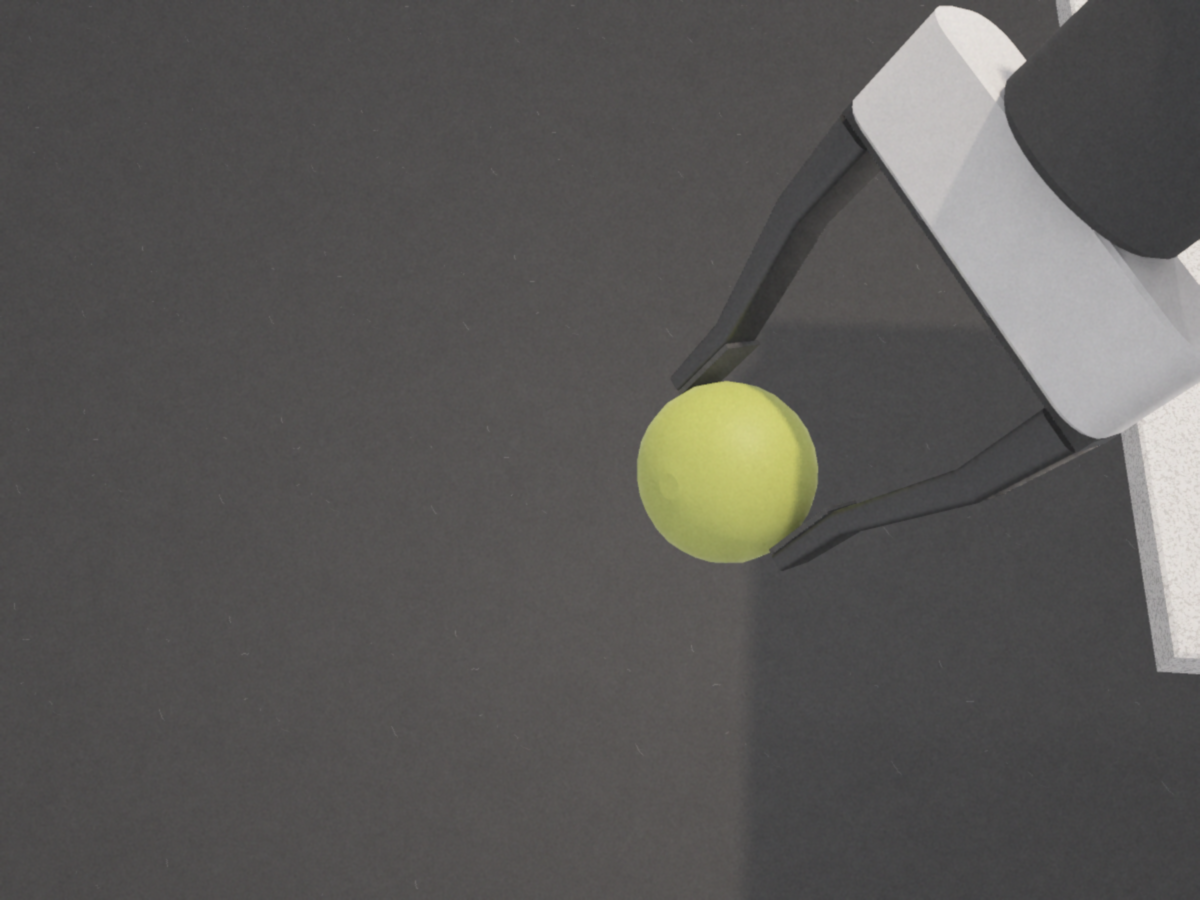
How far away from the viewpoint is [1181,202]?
0.26 meters

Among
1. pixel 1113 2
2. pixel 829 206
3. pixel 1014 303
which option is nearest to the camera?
pixel 1113 2

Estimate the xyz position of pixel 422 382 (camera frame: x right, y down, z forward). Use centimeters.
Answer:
(-26.8, -10.2, 166.6)

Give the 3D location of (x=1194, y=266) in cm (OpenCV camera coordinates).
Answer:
(35.1, -10.8, 65.1)

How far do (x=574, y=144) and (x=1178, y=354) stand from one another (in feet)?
5.55

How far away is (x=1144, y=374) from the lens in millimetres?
271

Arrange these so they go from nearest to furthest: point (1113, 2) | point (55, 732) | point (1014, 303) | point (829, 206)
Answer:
point (1113, 2), point (1014, 303), point (829, 206), point (55, 732)

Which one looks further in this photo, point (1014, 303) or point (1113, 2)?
point (1014, 303)

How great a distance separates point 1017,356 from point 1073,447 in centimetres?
2.9

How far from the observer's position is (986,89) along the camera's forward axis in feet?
0.94

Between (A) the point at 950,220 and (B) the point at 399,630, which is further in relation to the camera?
(B) the point at 399,630

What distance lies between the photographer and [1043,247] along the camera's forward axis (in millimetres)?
283

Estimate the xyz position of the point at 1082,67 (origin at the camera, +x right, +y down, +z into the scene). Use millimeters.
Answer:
(113, -89, 258)

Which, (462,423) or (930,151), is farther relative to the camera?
(462,423)

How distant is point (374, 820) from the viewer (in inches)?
53.69

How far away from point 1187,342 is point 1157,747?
1.26 m

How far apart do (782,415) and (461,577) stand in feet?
3.87

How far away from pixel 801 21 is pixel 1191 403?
1551 mm

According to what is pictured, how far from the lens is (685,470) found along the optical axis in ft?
1.20

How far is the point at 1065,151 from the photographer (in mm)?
262

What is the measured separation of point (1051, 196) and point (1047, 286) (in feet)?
0.07

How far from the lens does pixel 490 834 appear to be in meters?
1.34

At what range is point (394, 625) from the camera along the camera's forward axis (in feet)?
4.87
